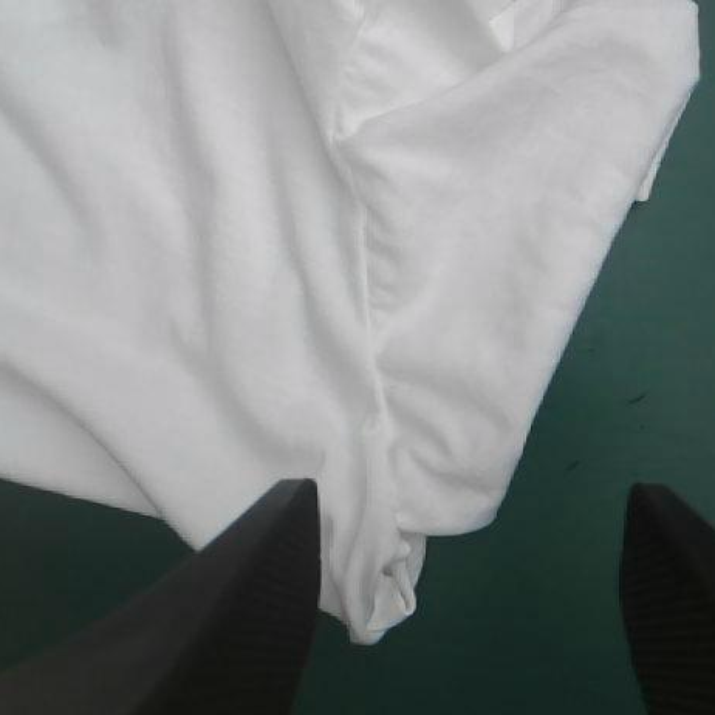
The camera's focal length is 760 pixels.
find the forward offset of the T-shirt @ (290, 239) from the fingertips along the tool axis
148 mm

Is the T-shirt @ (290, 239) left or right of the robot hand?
Left

